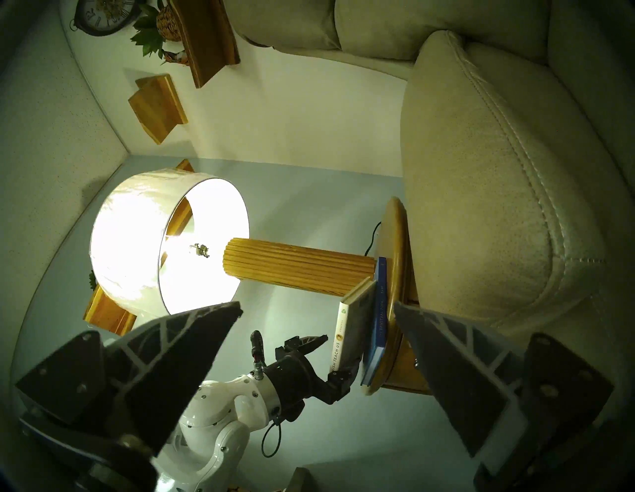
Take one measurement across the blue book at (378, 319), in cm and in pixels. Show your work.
Actual size ≈ 22.8 cm
Edge pixels: (370, 382), (386, 261)
Apparent size = √((386 - 370)² + (382 - 261)²) = 122 px
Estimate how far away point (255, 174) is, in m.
1.448
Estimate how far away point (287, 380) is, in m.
0.342
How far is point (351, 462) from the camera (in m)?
0.662
